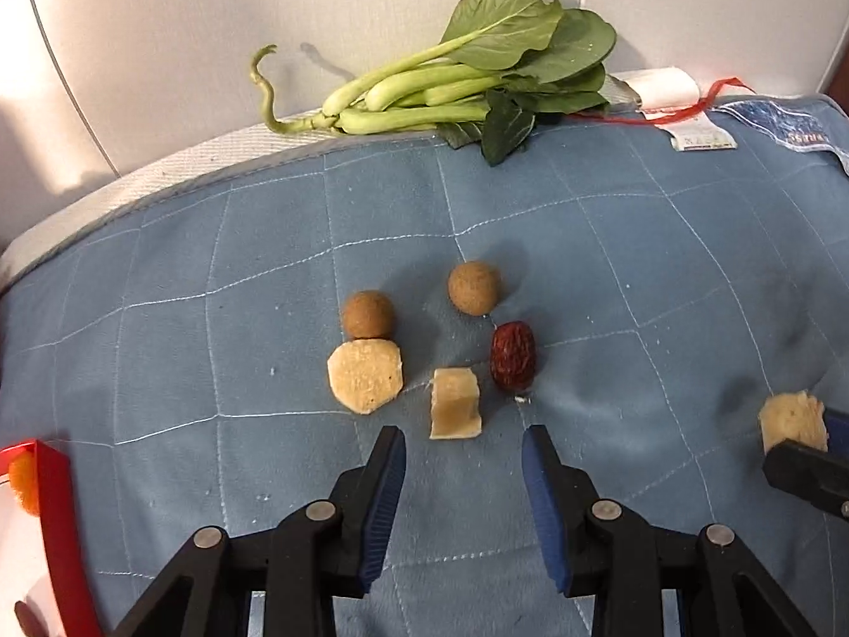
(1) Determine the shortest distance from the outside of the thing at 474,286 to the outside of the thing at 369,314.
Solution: 24 mm
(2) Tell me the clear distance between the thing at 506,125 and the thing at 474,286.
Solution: 79 mm
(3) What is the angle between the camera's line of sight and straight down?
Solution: 27 degrees
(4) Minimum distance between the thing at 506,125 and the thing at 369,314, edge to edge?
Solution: 104 mm
